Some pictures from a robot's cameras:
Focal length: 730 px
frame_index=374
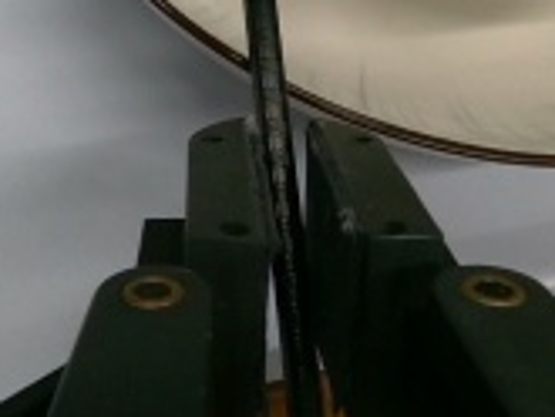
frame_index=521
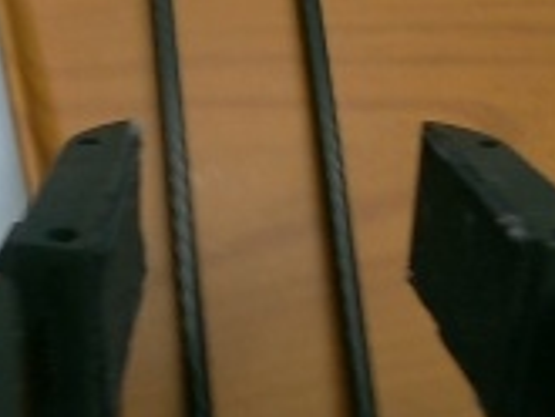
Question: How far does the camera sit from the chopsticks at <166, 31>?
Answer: 16.1cm

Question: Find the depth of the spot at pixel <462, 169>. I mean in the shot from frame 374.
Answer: 15.4cm

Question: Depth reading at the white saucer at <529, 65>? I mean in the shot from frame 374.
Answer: 15.7cm

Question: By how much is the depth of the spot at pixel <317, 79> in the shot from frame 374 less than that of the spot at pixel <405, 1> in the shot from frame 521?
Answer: 5.2cm

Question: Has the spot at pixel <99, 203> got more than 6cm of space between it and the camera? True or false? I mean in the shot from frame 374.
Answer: true

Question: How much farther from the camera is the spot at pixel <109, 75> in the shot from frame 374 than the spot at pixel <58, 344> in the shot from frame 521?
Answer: 6.3cm

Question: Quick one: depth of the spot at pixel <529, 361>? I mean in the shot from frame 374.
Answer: 6.4cm

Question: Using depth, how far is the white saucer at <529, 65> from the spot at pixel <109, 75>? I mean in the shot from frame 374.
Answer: 8.8cm

